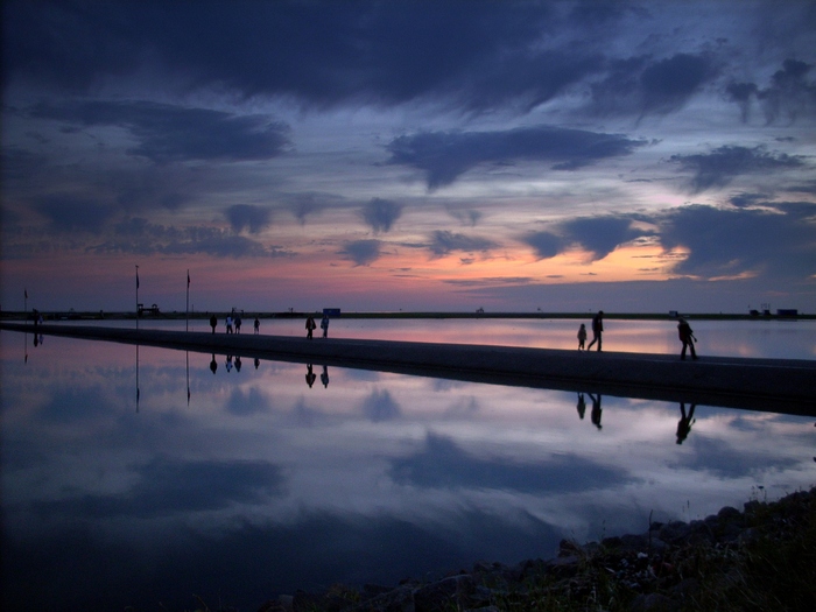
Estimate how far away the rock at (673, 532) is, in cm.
768.2
